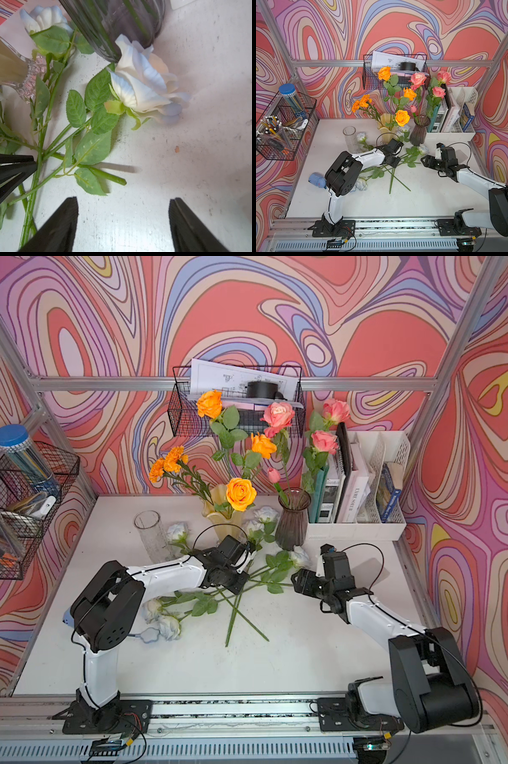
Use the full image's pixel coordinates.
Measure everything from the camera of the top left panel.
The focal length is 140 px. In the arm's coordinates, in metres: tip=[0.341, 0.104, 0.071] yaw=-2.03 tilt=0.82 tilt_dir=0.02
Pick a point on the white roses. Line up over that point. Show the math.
White roses: at (140, 87)
Going straight down, the gripper lands at: (153, 190)
Error right in the picture ≈ 0.009 m, after correcting for the viewing angle (in raw pixels, the point is left of the landing spot)
Error up in the picture ≈ 0.084 m
Picture right, in the arm's axes = (cos(yaw), sin(yaw)) = (cos(-2.03), sin(-2.03)) = (-0.443, -0.896)
Picture up, in the arm's axes = (-sin(yaw), cos(yaw)) = (0.896, -0.443)
Move = error right × picture right + error up × picture up = 0.009 × (-0.443, -0.896) + 0.084 × (0.896, -0.443) = (0.071, -0.045) m
New position = tip + move = (0.341, 0.104) + (0.071, -0.045) = (0.412, 0.059) m
Distance to move = √(0.071² + (-0.045)²) = 0.084 m
Lined up before moving (within 0.02 m)? 0.084 ≥ 0.02, so no
